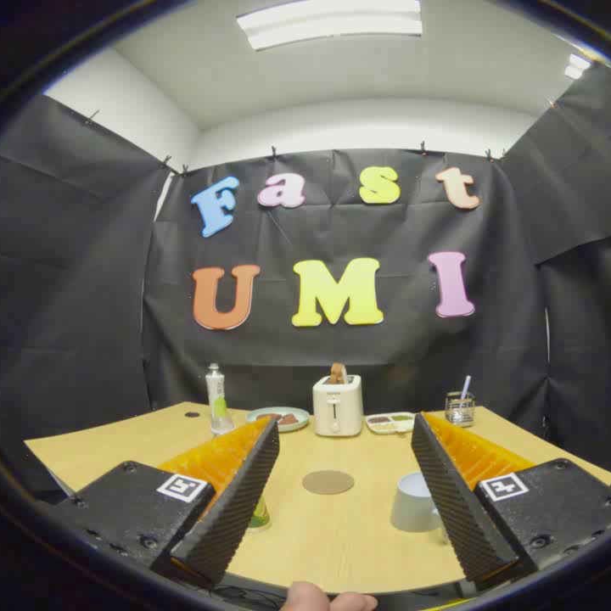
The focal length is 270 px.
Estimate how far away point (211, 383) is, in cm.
76.6
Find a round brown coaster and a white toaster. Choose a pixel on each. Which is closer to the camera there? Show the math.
Round brown coaster: pixel (327, 481), depth: about 42.1 cm
White toaster: pixel (339, 405), depth: about 68.2 cm
Compare the depths: 42.1 < 68.2
Closer: round brown coaster
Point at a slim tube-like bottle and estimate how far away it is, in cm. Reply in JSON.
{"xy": [217, 399], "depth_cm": 76.2}
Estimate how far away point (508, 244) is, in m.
1.001
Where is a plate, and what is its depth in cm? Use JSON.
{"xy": [302, 419], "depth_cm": 80.2}
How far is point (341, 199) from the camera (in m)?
1.110
